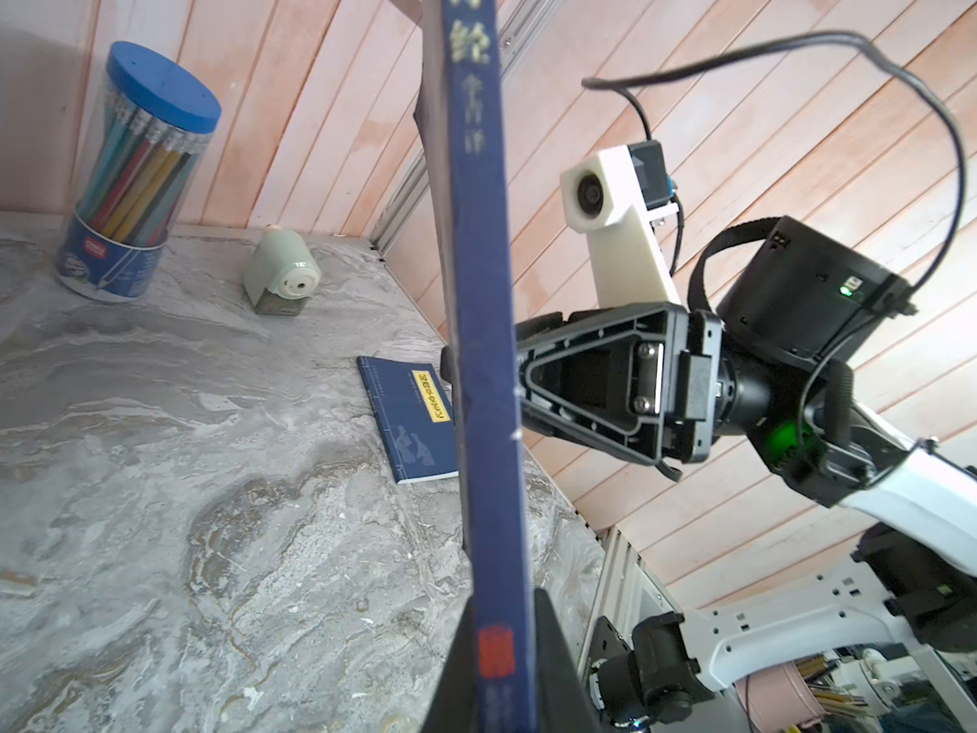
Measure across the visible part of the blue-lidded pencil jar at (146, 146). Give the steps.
True span ≈ 20.7 cm
Edges: (102, 300), (171, 60)
Apparent span = √((171 - 102)² + (300 - 60)²) = 250 px
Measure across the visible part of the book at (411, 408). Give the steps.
True span ≈ 17.9 cm
Edges: (396, 361), (435, 479)
Apparent span = √((435 - 396)² + (479 - 361)²) = 124 px
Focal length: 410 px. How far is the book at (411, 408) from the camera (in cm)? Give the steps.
Depth = focal length × true span / apparent span = 410 × 17.9 / 124 = 59.2 cm
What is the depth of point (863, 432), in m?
0.25
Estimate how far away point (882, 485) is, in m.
0.26
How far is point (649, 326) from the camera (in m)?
0.17
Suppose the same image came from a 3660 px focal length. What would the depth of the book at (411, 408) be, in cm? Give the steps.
Depth = focal length × true span / apparent span = 3660 × 17.9 / 124 = 528.3 cm
